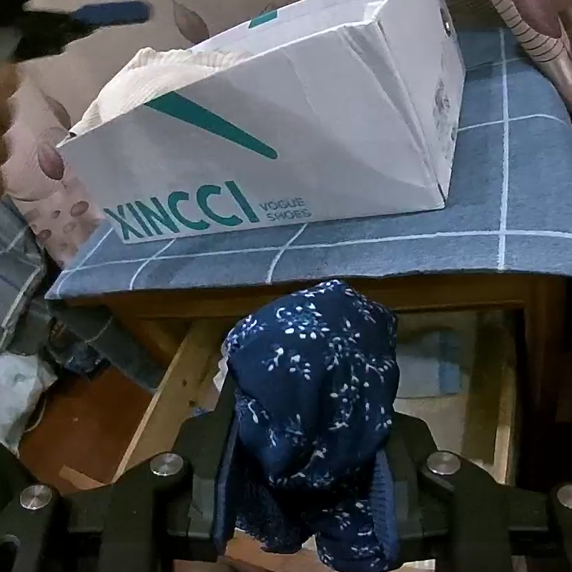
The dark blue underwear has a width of 1.3 inches.
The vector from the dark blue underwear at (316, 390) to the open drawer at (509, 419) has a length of 10.3 inches.
